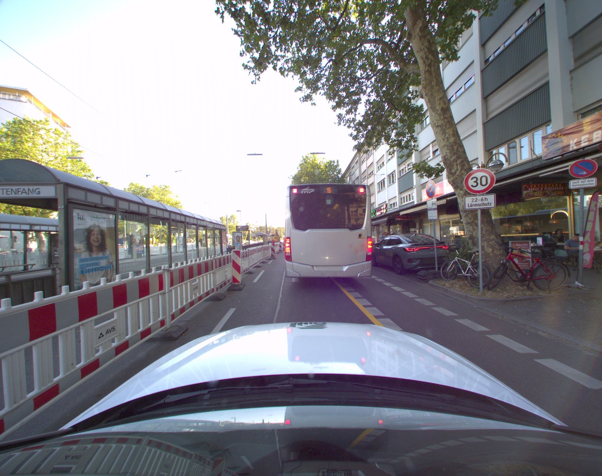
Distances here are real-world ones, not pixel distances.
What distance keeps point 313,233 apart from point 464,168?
424cm

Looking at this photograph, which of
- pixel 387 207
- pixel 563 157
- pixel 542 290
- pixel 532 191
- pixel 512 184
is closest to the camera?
pixel 542 290

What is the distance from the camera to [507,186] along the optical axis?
390 inches

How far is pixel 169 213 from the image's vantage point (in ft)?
28.5

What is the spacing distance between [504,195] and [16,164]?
56.0 feet

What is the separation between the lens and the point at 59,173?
15.6 ft

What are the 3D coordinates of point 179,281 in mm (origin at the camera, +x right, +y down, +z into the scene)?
(-2247, 780, 4022)

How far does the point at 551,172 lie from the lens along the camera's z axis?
7.24m

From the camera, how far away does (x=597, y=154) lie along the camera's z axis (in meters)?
6.06

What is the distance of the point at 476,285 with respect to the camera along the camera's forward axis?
5.79 metres

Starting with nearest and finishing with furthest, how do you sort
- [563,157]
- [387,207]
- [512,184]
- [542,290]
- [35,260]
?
[542,290] → [563,157] → [512,184] → [35,260] → [387,207]

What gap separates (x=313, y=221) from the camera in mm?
6396

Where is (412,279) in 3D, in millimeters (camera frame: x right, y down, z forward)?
(3738, 1477, 7820)

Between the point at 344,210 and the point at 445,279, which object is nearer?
the point at 344,210

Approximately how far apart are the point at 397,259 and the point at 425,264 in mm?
1111

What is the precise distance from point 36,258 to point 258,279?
15483 mm

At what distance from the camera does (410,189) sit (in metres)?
20.6

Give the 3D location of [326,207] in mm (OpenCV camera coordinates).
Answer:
(612, -812, 6373)

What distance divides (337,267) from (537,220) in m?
18.2

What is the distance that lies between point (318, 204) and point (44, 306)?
601 cm

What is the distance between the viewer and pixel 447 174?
20.4ft

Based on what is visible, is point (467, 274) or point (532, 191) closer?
point (467, 274)

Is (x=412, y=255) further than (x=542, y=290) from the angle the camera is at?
Yes
